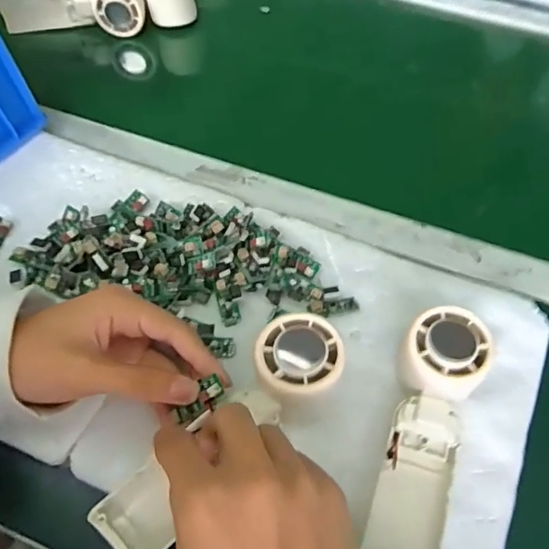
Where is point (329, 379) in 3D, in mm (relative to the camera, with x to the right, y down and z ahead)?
(34, 63, 273)

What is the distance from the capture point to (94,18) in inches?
24.64

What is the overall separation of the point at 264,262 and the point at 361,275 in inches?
3.13

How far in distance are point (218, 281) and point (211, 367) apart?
97mm

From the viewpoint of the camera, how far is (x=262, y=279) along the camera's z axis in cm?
36.8

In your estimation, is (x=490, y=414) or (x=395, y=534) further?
(x=490, y=414)

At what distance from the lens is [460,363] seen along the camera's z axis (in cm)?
27.2

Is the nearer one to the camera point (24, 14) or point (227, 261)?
point (227, 261)

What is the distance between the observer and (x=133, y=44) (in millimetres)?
645

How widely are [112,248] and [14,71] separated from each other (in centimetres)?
20.1

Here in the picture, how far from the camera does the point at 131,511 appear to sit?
0.840ft

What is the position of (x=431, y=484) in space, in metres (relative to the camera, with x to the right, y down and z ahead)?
(0.095, 0.126, 0.262)

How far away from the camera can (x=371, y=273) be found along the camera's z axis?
382mm

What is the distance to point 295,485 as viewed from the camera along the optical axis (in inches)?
8.01

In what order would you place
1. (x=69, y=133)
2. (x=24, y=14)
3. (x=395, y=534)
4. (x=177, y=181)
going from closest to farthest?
(x=395, y=534) < (x=177, y=181) < (x=69, y=133) < (x=24, y=14)

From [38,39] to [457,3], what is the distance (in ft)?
1.796

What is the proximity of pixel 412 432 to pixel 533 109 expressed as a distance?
776 millimetres

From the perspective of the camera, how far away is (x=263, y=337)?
291 mm

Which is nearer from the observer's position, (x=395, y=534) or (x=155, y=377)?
(x=395, y=534)

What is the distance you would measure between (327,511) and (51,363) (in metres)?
0.171

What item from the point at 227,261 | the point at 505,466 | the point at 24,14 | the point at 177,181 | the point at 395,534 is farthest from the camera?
the point at 24,14

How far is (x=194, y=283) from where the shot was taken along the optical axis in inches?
14.79

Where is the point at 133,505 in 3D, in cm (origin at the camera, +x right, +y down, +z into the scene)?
(-7.3, 12.5, 25.8)
